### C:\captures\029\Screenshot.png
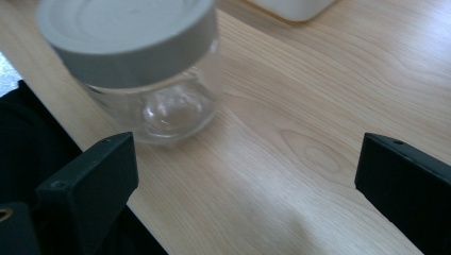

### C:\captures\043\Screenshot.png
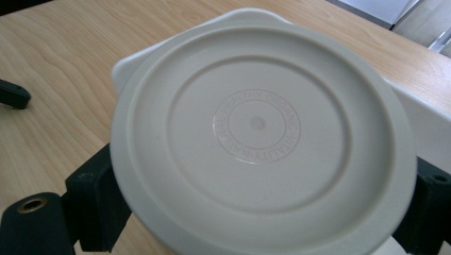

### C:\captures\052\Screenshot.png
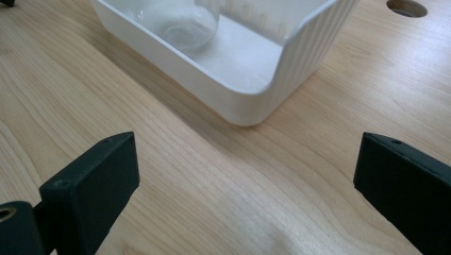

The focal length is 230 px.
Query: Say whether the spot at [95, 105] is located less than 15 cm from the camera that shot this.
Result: No.
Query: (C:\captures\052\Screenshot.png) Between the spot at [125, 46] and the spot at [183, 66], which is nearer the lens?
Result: The spot at [183, 66].
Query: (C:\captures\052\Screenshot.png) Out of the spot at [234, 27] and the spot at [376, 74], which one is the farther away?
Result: The spot at [234, 27].
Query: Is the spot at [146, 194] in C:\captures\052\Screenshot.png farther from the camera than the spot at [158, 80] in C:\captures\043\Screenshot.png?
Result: Yes.
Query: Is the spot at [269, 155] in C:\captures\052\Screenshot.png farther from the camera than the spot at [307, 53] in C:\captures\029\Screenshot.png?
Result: No.
